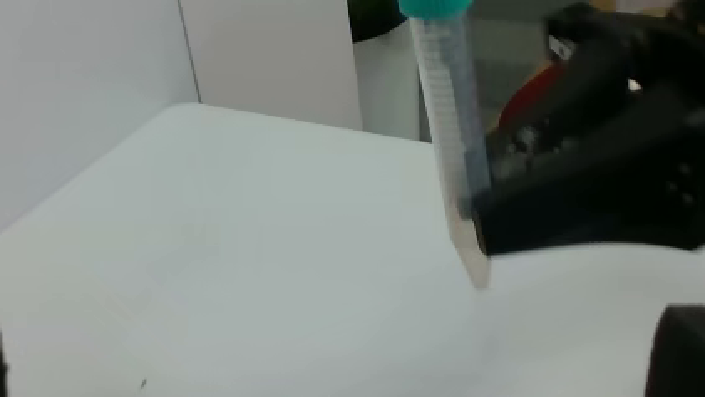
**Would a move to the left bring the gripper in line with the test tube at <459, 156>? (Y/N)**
N.

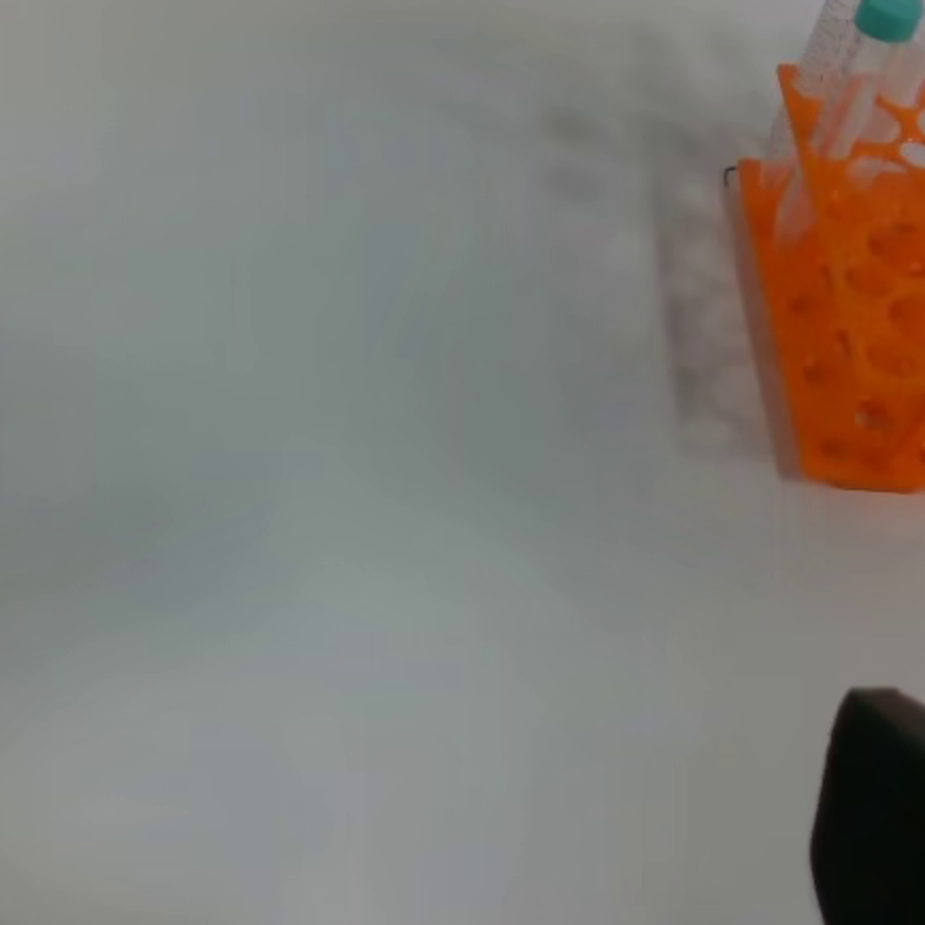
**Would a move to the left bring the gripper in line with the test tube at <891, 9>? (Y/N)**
N.

